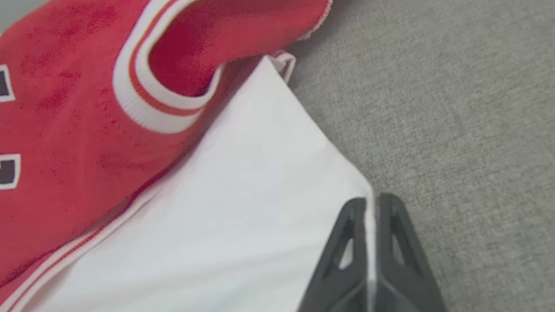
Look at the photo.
line length pixel <533, 29> to pixel <507, 254> (cm) ... 7.8
pixel <538, 253> distance to camera (cm) ... 9.1
depth margin pixel <352, 140> over pixel <258, 300> (cm) ... 2.6
camera depth of pixel <533, 29> (cm) ... 13.0
closer one (pixel <392, 182>, pixel <275, 93>) ... pixel <392, 182>
